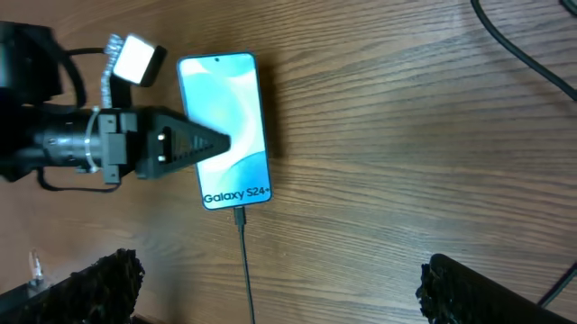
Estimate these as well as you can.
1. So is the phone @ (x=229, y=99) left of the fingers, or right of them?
left
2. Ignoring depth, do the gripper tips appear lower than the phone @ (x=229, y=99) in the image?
yes
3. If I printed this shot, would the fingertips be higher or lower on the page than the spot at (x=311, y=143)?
lower
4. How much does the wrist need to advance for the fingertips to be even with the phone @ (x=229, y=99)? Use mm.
216
